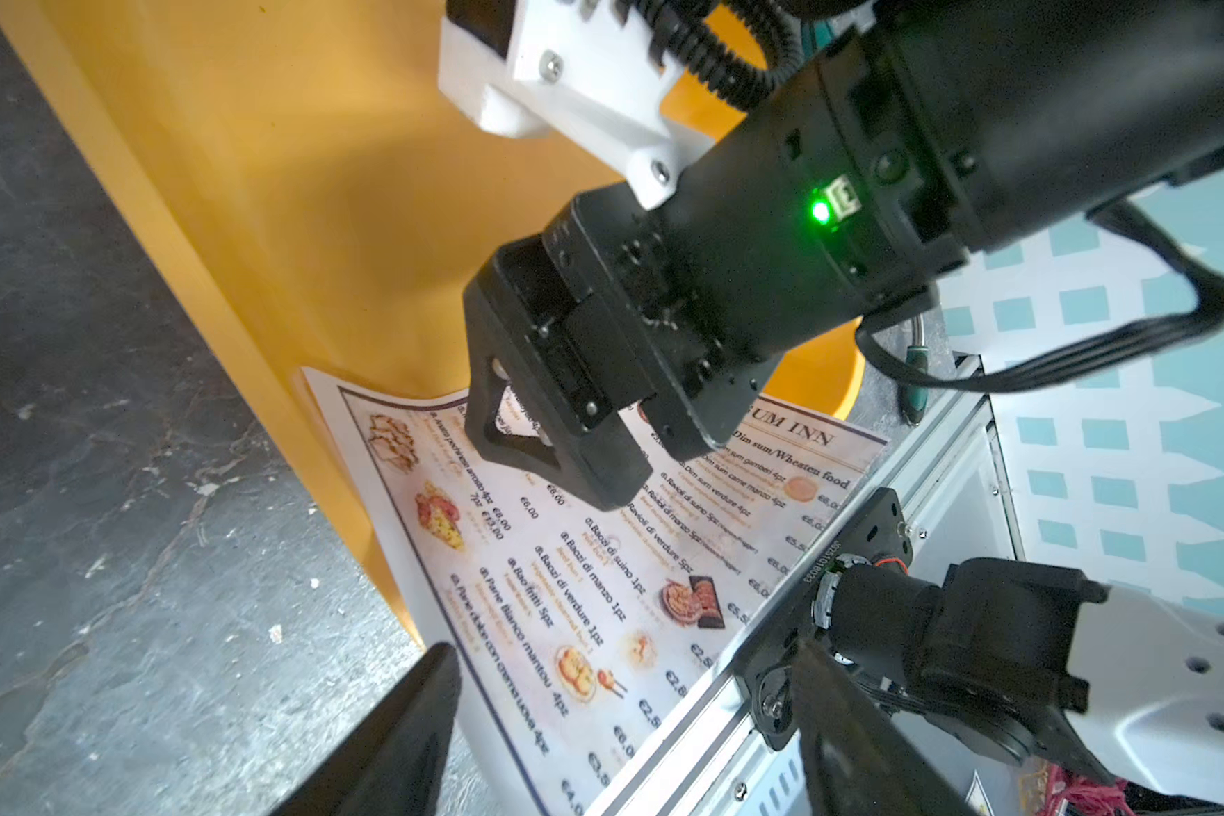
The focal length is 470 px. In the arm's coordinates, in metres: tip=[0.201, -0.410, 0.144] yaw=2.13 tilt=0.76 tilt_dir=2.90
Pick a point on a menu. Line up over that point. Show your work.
Menu: at (589, 609)
Going straight down, the gripper lands at: (512, 584)
Error right in the image ~ 0.021 m
Error up in the image ~ -0.008 m
Image right, in the arm's axes = (cos(yaw), sin(yaw)) = (cos(2.13), sin(2.13)) = (-0.531, 0.848)
Image up, in the arm's axes = (-sin(yaw), cos(yaw)) = (-0.848, -0.531)
Move = error right * image right + error up * image up = 0.021 * (-0.531, 0.848) + (-0.008) * (-0.848, -0.531) = (-0.004, 0.022) m
Target = tip + move = (0.201, -0.410) + (-0.004, 0.022) = (0.197, -0.388) m
Distance to move = sqrt((-0.004)**2 + 0.022**2) = 0.022 m
Already lined up (within 0.02 m)? 0.022 >= 0.02, so no
